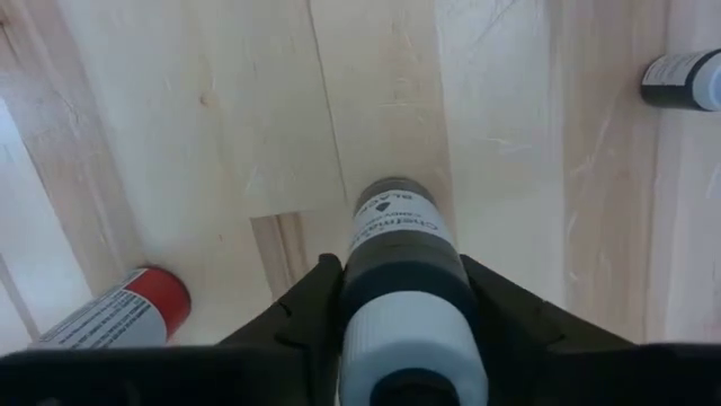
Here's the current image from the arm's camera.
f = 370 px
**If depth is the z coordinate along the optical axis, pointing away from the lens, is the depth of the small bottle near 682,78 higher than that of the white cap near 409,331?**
Yes.

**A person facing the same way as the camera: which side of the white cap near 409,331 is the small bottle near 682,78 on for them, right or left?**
Right.

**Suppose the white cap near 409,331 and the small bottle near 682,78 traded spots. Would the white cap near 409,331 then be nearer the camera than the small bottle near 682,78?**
No.

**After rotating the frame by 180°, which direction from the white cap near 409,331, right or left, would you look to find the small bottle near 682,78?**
Left.

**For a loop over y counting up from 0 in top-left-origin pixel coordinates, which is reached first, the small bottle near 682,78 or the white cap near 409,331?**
The small bottle.

